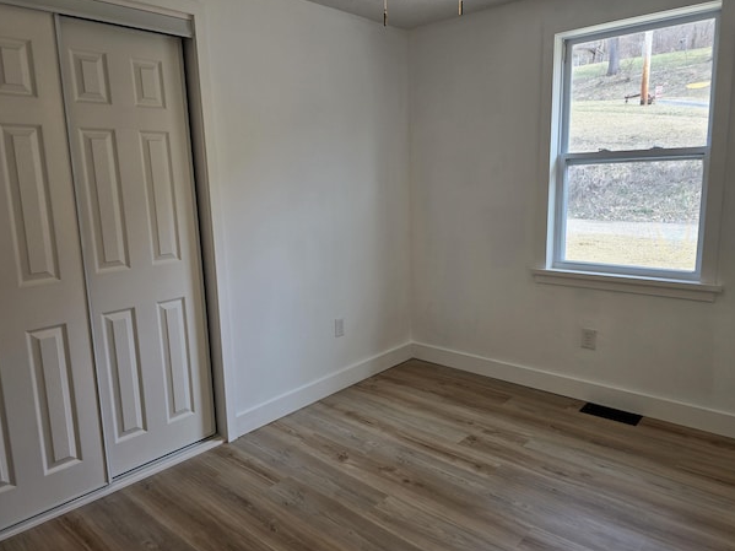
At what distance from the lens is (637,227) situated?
3.06m

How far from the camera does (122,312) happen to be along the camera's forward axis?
96.9 inches

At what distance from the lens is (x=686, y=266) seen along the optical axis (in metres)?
2.91

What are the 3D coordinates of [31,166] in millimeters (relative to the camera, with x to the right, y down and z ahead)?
(-1361, -442, 2115)

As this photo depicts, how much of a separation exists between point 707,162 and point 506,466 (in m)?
1.86

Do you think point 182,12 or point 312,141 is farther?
point 312,141

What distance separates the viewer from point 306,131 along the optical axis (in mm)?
3152

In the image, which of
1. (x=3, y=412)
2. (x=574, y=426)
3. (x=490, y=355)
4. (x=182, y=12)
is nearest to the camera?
(x=3, y=412)

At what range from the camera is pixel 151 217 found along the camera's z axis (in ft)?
8.30

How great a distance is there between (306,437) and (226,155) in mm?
1582

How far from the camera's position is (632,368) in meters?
3.11

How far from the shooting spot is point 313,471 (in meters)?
2.57

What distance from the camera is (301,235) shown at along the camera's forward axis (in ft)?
10.5

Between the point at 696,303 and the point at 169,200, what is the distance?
279cm

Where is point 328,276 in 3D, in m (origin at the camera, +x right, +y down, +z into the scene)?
(-0.25, 0.01, 3.41)

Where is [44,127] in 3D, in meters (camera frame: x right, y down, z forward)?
(-1.32, -0.61, 2.14)

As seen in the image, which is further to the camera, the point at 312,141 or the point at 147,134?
the point at 312,141

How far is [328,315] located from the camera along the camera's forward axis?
3.44 metres

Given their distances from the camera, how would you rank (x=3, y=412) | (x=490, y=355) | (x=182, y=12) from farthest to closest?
(x=490, y=355) > (x=182, y=12) > (x=3, y=412)

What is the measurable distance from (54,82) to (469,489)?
2.50 metres

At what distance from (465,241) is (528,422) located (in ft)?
4.26

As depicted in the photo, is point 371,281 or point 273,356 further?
point 371,281

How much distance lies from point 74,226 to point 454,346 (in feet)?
8.61
